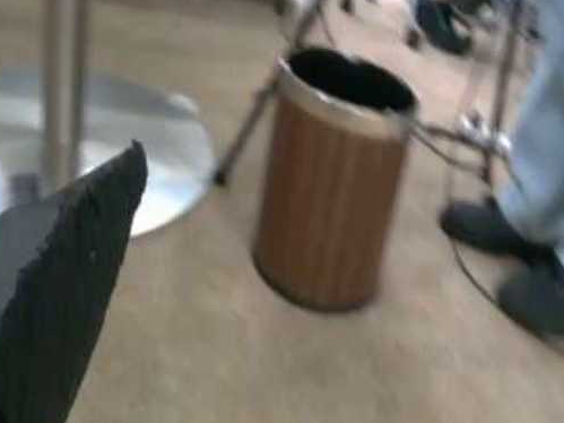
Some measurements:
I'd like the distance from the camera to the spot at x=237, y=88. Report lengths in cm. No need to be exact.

151

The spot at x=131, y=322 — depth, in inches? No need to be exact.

31

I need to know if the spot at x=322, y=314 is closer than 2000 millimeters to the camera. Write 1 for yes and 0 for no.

1

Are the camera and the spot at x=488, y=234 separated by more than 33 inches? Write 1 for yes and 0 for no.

1

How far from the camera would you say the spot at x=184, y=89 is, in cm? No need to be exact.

142

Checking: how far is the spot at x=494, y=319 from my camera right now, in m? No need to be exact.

0.98

